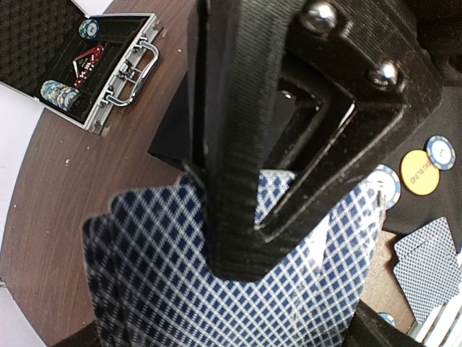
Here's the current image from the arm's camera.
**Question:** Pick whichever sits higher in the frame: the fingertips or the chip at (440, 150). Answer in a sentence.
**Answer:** The chip at (440, 150) is higher in the frame.

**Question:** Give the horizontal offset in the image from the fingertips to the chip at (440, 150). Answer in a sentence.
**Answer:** In the left-right direction, the chip at (440, 150) is displaced from the claw by 21.9cm right.

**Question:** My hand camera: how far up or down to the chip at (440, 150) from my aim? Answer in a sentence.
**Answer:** The TCP, moving up or down in the tool frame to center on the chip at (440, 150), needs to go 3.3cm up.

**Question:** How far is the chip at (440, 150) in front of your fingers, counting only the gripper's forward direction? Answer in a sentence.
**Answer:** Ignoring sideways offset, the chip at (440, 150) is ahead of the fingertips along the gripper's axis by 13.7cm.

